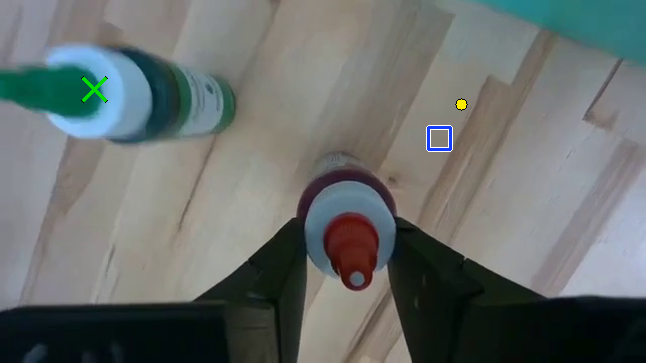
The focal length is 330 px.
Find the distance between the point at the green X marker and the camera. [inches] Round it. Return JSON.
{"estimate_in": 4}
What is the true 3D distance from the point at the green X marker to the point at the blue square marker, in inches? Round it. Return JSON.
{"estimate_in": 6}
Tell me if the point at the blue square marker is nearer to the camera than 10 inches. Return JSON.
{"estimate": true}
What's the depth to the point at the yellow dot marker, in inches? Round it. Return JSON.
{"estimate_in": 7}
